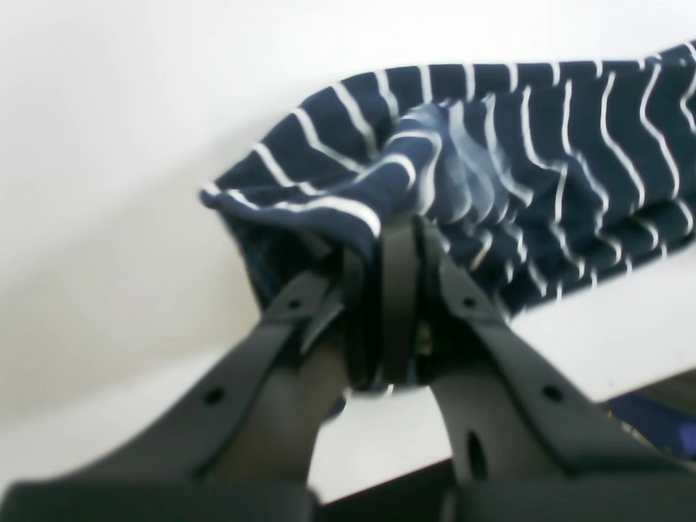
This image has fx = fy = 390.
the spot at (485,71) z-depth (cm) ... 21
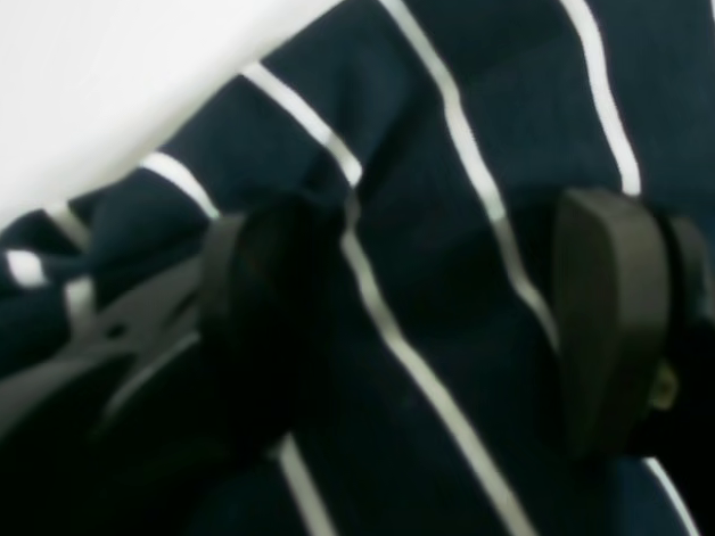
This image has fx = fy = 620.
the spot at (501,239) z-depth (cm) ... 11
